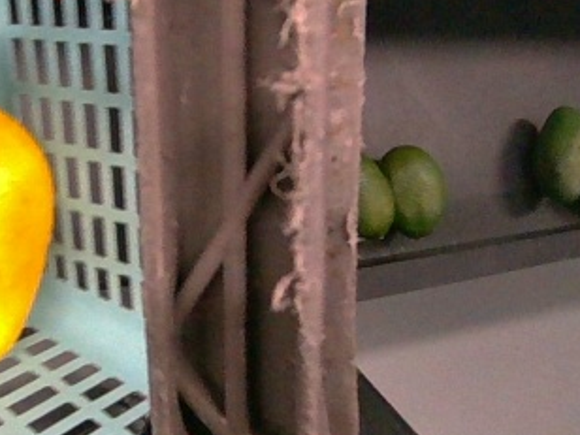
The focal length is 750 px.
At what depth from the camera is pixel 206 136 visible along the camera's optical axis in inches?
2.70

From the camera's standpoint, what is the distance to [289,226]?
68 millimetres

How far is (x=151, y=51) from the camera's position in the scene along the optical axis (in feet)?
0.212

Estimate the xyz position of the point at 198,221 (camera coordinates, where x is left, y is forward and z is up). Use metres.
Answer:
(0.009, 0.070, 0.000)

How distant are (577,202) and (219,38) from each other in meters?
0.804

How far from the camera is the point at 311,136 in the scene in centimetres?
6.6

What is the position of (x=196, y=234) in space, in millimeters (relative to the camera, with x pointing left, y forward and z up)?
(9, 70, -2)

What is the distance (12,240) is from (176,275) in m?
0.252

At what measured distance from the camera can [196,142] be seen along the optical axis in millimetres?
69

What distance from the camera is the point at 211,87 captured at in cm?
6.8

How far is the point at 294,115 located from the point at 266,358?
22 millimetres

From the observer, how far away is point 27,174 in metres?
0.306

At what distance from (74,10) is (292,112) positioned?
24.4cm

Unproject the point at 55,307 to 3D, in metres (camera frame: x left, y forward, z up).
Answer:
(0.105, 0.327, -0.041)

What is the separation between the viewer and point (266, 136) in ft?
0.224

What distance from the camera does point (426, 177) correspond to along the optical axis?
2.145 feet
